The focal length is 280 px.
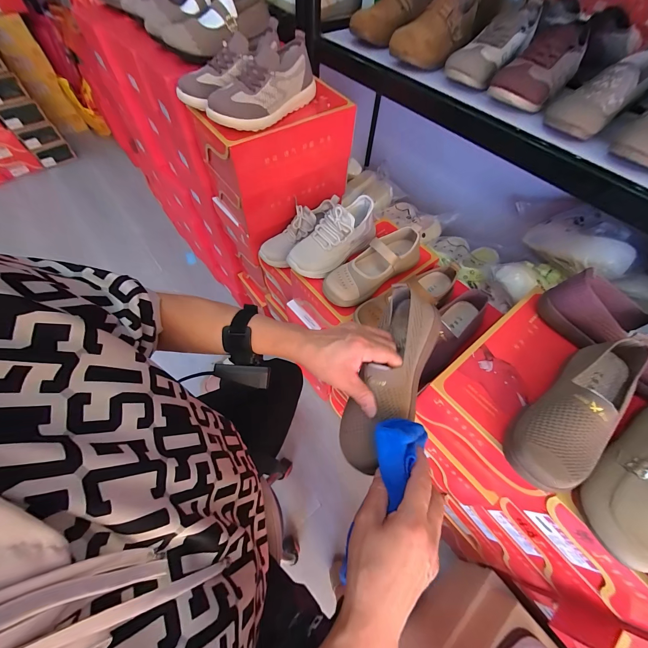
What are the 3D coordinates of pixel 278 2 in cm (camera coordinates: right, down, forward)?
(-10.5, -74.7, 65.7)

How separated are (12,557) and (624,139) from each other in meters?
0.700

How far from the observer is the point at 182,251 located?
1950 millimetres

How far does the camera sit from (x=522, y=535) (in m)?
0.465

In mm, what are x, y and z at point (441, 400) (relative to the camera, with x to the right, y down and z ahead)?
(175, 115, 422)

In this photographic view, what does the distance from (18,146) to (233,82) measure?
1834 mm

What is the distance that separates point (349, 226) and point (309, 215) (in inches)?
5.77

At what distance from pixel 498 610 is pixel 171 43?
4.569 feet

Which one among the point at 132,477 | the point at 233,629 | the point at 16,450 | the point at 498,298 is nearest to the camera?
the point at 16,450

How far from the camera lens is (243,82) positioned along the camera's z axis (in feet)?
1.691

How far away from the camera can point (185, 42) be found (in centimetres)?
57.3

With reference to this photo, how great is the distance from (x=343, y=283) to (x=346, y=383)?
288 mm

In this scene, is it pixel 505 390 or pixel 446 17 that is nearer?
pixel 505 390

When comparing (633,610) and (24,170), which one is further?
(24,170)

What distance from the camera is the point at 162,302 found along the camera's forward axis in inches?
13.28

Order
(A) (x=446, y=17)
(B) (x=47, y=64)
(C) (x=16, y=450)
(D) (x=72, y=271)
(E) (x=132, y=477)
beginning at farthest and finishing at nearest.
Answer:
1. (B) (x=47, y=64)
2. (A) (x=446, y=17)
3. (D) (x=72, y=271)
4. (E) (x=132, y=477)
5. (C) (x=16, y=450)

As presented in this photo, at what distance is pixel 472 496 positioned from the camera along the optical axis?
1.556ft

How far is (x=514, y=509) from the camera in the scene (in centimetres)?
43.9

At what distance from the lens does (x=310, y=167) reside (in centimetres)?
65.9

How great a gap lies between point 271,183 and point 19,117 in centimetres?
182.8

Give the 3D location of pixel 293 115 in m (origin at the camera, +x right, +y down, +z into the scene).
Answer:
(-0.063, -0.429, 0.582)

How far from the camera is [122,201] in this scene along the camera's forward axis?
1.768 meters

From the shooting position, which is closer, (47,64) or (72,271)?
(72,271)
